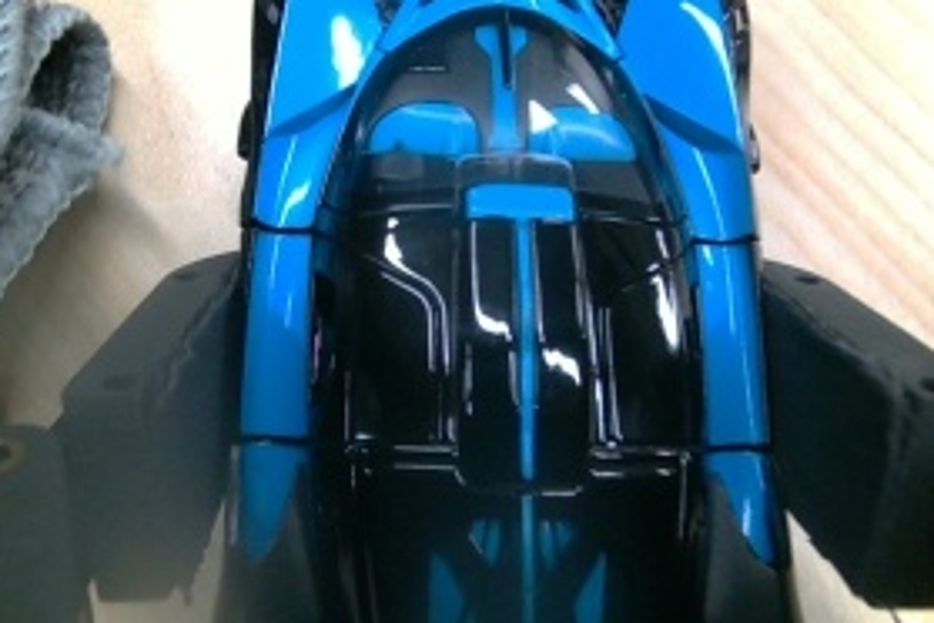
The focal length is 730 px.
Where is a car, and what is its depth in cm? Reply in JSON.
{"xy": [507, 500], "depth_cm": 6.8}
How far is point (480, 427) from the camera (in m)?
0.069
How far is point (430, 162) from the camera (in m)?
0.079
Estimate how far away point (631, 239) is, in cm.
7.6
